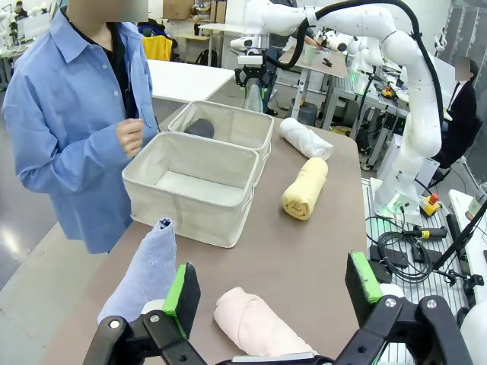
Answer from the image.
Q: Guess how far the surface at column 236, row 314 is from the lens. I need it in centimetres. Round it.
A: 44 centimetres
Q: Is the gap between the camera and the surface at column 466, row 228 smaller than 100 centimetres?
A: Yep
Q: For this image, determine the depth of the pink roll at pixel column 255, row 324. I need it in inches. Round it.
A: 17 inches
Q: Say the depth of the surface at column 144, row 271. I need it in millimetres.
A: 411 millimetres
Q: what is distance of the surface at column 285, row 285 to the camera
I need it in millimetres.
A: 572 millimetres
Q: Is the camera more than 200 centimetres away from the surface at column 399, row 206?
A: Nope
